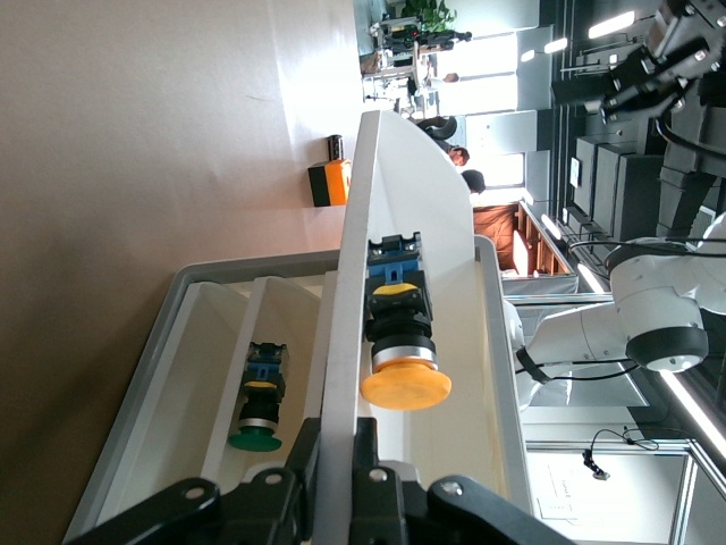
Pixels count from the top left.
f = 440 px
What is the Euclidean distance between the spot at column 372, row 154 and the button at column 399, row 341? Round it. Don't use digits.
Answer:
eleven centimetres
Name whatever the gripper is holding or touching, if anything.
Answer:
A white bin wall or divider
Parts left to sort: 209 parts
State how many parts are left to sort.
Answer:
209 parts
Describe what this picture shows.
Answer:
A sideways view from a gripper at a gray container with white compartments holding push-button switches, with a white robot arm and people in a workspace behind it.
